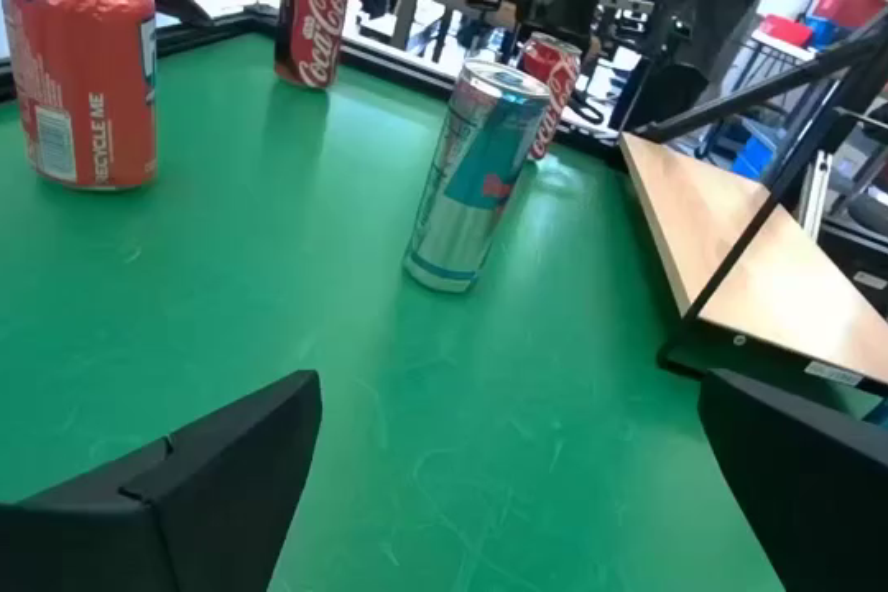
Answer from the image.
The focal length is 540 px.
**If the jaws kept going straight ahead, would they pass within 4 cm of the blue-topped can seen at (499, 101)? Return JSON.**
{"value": false}

